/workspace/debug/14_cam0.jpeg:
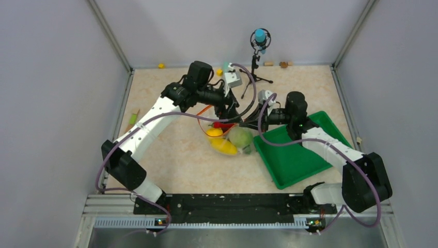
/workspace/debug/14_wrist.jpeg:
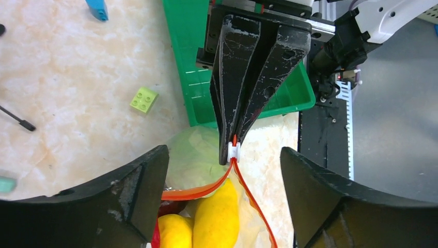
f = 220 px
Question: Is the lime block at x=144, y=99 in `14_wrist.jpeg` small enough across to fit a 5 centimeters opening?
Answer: Yes.

